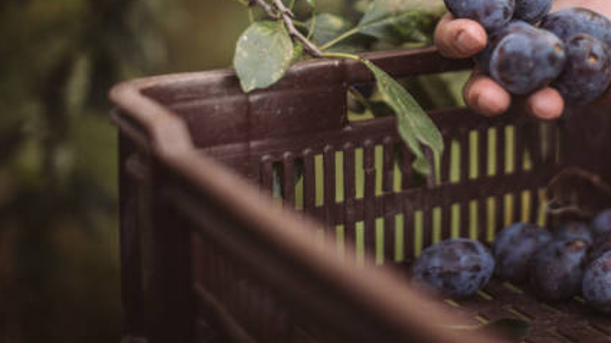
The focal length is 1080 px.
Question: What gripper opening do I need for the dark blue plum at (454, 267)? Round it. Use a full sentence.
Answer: The width across the dark blue plum at (454, 267) works out to 3 cm.

